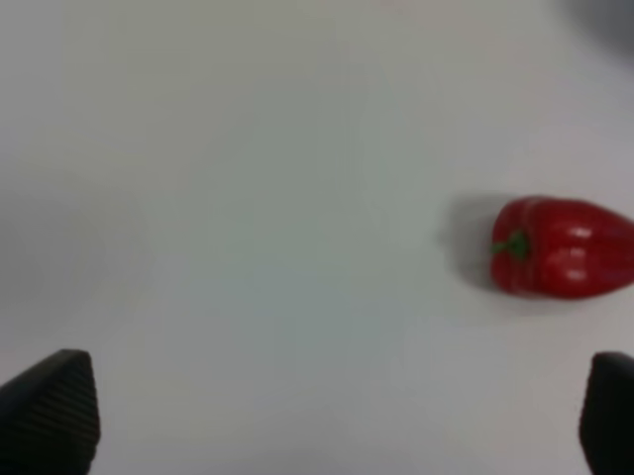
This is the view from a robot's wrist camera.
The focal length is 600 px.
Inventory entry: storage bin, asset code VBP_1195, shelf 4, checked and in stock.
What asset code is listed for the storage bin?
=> VBP_1195
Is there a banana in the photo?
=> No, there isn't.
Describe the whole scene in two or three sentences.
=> A shiny red, pepper-like item with a green stem end lies on a plain, pale surface, toward the right side of the view. Two dark gripper fingertips show at the lower left and lower right corners. A blurry dark patch is visible in the upper right corner.
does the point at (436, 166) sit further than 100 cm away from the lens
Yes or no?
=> no
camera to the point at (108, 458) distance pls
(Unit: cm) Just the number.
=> 44.4
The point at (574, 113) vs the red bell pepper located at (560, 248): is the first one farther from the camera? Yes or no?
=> yes
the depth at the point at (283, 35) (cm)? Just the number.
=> 47.9
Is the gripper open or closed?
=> The gripper is open.
